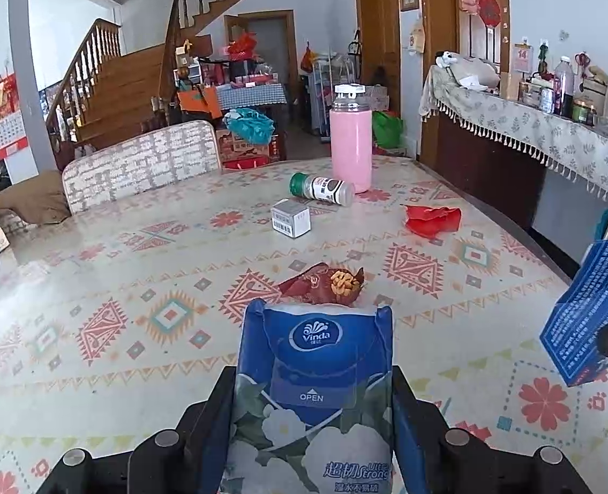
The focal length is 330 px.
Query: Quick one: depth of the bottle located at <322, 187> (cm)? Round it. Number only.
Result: 52
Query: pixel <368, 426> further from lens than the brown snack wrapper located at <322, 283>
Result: no
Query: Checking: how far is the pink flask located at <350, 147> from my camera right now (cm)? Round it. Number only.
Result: 52
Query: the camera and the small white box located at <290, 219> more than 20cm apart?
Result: yes
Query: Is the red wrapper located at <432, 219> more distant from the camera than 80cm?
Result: no
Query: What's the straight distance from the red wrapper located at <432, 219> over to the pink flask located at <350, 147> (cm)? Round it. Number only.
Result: 18
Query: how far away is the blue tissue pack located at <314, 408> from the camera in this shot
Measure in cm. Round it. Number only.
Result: 9
